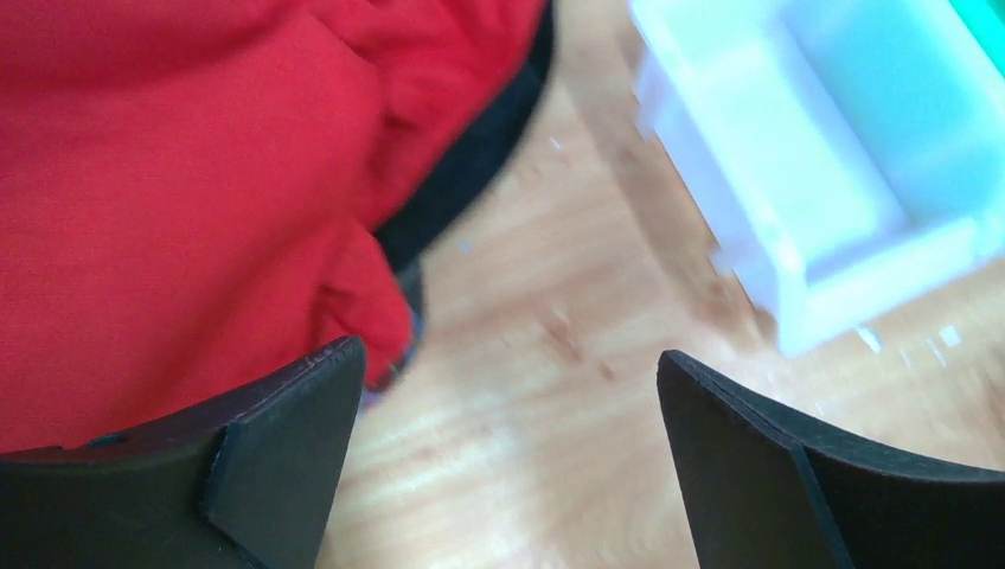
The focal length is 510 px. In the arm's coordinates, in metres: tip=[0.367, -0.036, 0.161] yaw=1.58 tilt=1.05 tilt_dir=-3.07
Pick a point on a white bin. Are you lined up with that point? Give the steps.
White bin: pixel (821, 109)
Going straight down, the gripper lands at: (540, 365)
Error right in the picture ≈ 0.163 m
Error up in the picture ≈ 0.151 m
Picture right, in the arm's axes = (cos(yaw), sin(yaw)) = (cos(1.58), sin(1.58)) = (-0.009, 1.000)
Picture up, in the arm's axes = (-sin(yaw), cos(yaw)) = (-1.000, -0.009)
Move = error right × picture right + error up × picture up = 0.163 × (-0.009, 1.000) + 0.151 × (-1.000, -0.009) = (-0.152, 0.162) m
Goal = tip + move = (0.367, -0.036) + (-0.152, 0.162) = (0.215, 0.126) m
Distance to move = √((-0.152)² + 0.162²) = 0.222 m
Lined up (within 0.02 m)? 0.222 ≥ 0.02, so no
